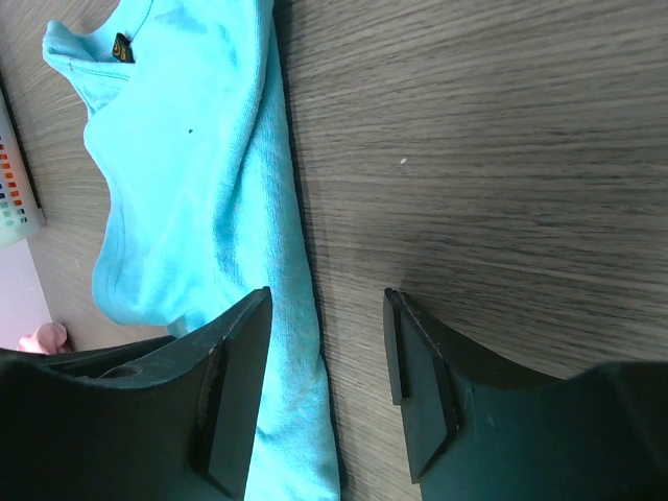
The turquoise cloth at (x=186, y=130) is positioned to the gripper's left.
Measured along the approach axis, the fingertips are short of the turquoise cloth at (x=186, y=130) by 3.2 inches.
